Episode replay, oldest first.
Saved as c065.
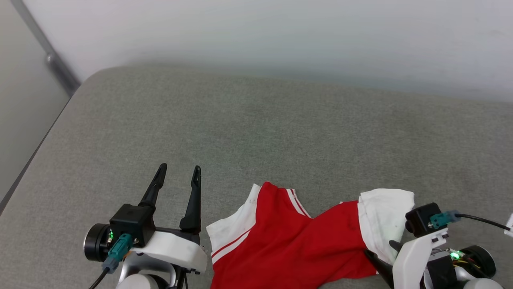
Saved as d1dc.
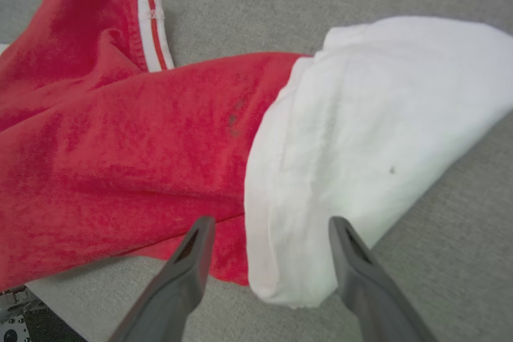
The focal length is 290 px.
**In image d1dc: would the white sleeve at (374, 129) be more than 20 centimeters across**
Nope

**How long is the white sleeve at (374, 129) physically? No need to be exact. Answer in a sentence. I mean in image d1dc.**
Measured end to end, the white sleeve at (374, 129) is approximately 12 centimeters.

